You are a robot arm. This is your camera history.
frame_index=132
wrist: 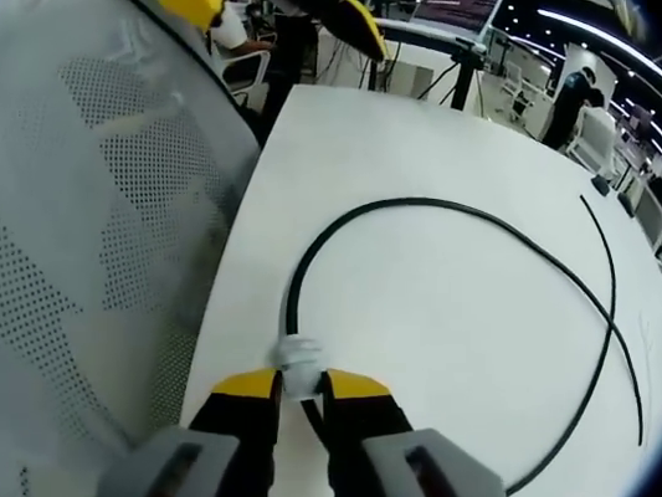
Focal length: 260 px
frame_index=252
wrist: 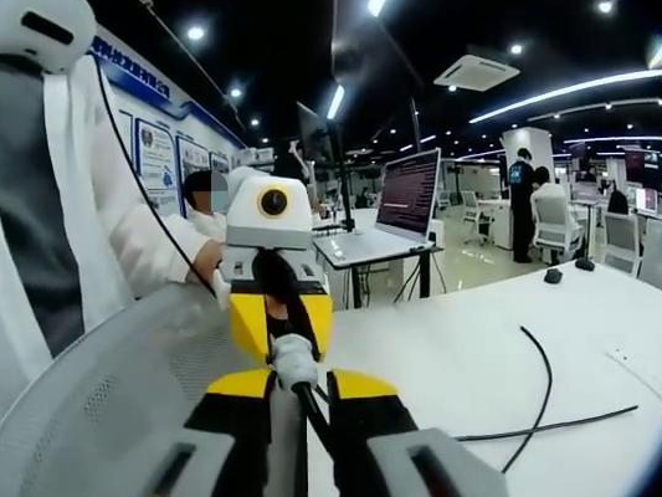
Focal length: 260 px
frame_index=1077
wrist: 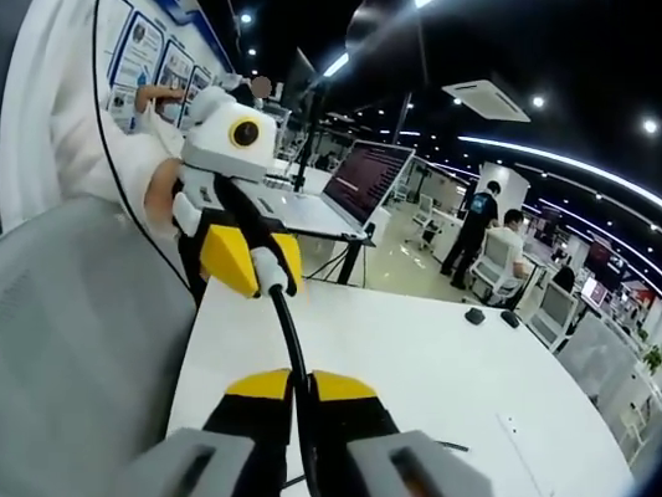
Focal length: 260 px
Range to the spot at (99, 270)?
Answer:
19.8 cm
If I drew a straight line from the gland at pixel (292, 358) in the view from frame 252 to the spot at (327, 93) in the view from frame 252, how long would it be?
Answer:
433.9 cm
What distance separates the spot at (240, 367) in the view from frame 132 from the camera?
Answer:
12.3 cm
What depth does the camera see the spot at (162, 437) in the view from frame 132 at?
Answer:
4.4 cm
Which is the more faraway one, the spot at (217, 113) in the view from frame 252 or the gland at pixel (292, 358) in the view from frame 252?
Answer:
the spot at (217, 113) in the view from frame 252
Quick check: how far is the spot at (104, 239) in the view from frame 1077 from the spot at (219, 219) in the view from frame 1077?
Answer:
19.3 cm
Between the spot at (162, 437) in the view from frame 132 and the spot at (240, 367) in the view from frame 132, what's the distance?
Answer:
8.1 cm
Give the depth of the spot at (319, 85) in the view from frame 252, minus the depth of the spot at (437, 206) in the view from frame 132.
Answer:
312.4 cm
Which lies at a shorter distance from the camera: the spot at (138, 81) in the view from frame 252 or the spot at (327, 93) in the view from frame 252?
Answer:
the spot at (138, 81) in the view from frame 252
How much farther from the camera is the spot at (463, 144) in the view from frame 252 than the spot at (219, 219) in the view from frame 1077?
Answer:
487.5 cm
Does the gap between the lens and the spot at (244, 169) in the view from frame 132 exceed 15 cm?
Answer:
yep
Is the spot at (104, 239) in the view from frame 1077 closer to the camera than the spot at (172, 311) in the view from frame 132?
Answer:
nope
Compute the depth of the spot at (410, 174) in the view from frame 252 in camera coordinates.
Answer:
73.0 cm
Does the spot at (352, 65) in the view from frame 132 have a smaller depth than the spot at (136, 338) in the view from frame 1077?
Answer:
nope
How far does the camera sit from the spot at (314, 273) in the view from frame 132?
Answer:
16.6 cm
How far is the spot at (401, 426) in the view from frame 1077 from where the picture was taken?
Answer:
32.4 cm
